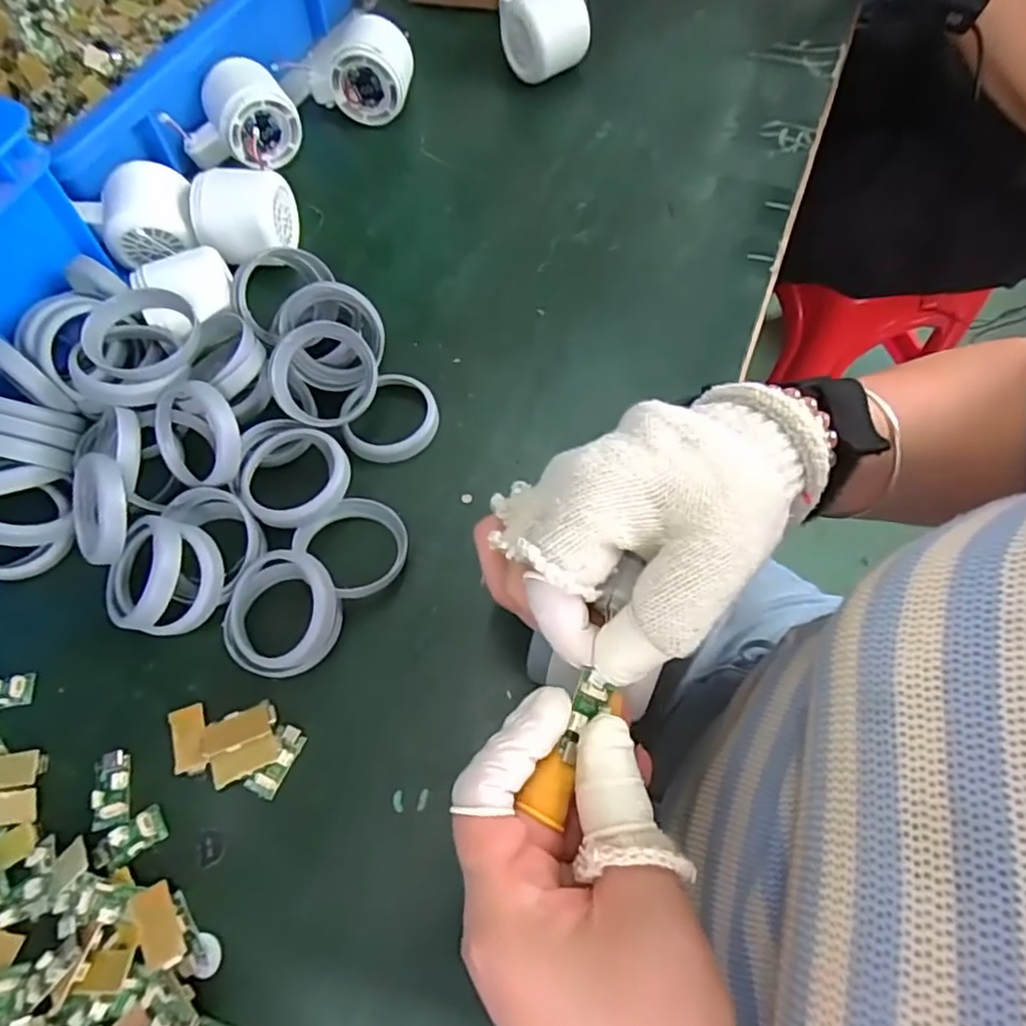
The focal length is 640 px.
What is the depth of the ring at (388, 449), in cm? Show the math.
Endpoints: (420, 381), (363, 460)
True size ≈ 5.9 cm
Apparent size = √((420 − 363)² + (460 − 381)²) = 97 px
Distance = focal length × true size / apparent size = 640 × 5.9 / 97 = 38.9 cm
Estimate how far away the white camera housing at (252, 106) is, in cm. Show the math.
Endpoints: (250, 59), (250, 167)
True size ≈ 8.2 cm
Apparent size = 167 − 59 = 108 px
Distance = focal length × true size / apparent size = 640 × 8.2 / 108 = 48.6 cm
